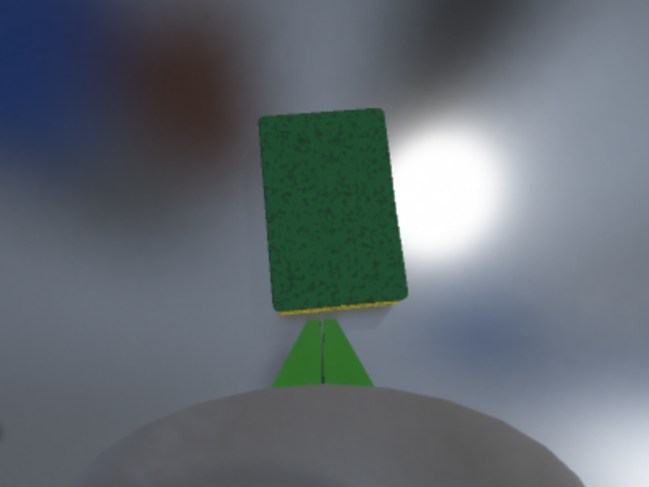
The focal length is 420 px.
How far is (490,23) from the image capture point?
0.298 metres

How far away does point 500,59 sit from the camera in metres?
0.292

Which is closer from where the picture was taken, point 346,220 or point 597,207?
point 346,220

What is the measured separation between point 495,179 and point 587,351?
11.7cm

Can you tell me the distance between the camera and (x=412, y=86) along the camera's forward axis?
0.285 meters

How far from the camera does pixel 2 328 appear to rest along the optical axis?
238mm

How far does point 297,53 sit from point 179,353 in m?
0.205

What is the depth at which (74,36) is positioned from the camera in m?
0.284

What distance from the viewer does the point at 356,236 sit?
226 mm

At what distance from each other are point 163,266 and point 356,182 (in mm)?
124

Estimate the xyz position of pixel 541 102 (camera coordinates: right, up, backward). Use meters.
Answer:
(0.143, 0.092, -0.285)

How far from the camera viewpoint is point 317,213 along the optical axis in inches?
8.99

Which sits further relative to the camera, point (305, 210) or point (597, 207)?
point (597, 207)

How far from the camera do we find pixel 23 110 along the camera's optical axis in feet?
0.887

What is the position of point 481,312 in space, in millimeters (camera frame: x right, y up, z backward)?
(94, -42, -251)

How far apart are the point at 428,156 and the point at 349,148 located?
0.206 ft

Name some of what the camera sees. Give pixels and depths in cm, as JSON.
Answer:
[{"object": "sponge", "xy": [331, 212], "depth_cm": 22.9}]
